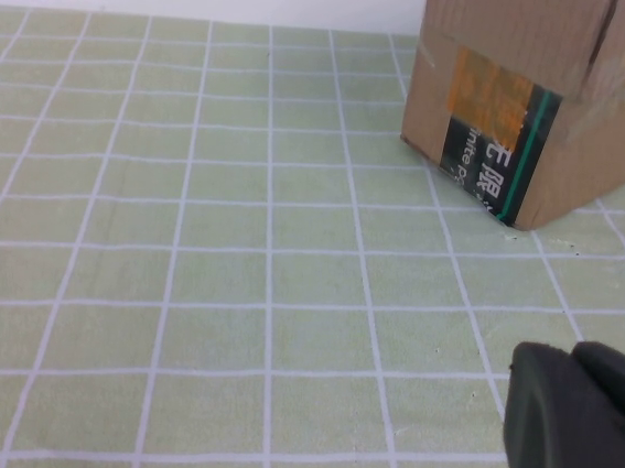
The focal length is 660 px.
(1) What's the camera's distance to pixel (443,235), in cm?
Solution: Looks like 39.0 centimetres.
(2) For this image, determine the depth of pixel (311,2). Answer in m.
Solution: The depth is 0.597 metres.
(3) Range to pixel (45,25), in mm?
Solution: That's 606 millimetres.
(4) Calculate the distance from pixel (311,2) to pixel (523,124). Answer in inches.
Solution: They're about 11.6 inches apart.
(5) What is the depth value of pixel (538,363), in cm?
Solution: It's 10.0 centimetres away.
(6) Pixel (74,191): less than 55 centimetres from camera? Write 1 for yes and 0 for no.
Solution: 1
